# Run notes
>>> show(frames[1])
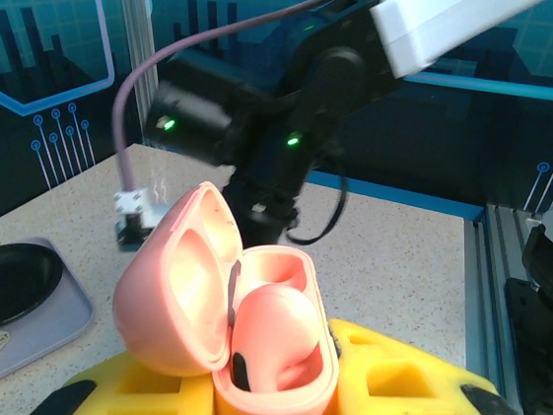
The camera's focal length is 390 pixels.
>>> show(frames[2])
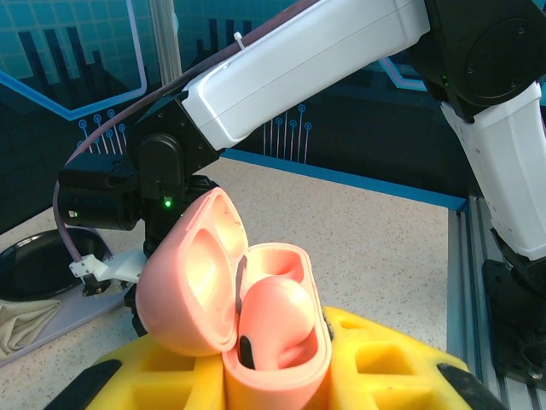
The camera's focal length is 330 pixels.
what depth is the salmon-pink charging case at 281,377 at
2.3 inches from the camera.
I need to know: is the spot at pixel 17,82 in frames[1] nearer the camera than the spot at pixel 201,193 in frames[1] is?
no
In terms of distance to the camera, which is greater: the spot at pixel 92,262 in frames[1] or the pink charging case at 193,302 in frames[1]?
The spot at pixel 92,262 in frames[1] sits farther back.
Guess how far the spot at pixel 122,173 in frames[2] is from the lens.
Close to 11.5 inches.
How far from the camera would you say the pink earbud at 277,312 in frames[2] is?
2.4 inches or so.
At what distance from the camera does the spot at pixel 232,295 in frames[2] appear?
I'd say 2.8 inches.
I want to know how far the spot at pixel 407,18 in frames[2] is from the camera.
I'd say 8.8 inches.
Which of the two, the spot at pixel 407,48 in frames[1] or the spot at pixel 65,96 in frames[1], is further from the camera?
the spot at pixel 65,96 in frames[1]
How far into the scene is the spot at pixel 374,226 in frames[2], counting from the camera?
That's 23.6 inches.
